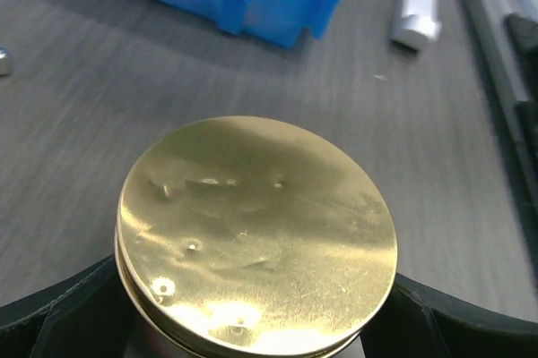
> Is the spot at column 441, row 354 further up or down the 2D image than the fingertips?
Down.
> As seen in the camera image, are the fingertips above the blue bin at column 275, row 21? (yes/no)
No.
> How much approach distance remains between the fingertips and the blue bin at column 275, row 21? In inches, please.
7.3
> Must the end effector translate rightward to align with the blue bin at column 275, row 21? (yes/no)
Yes.
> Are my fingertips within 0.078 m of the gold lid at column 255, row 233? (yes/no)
Yes.
